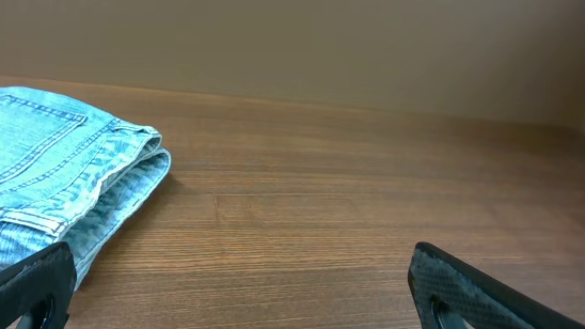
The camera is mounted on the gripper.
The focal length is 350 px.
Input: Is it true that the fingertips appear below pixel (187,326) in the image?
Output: no
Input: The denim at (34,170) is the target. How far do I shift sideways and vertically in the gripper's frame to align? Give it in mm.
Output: 193 mm left, 94 mm down
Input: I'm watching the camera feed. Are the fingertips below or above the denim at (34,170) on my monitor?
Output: below
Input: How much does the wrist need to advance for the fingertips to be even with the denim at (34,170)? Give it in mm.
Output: 199 mm
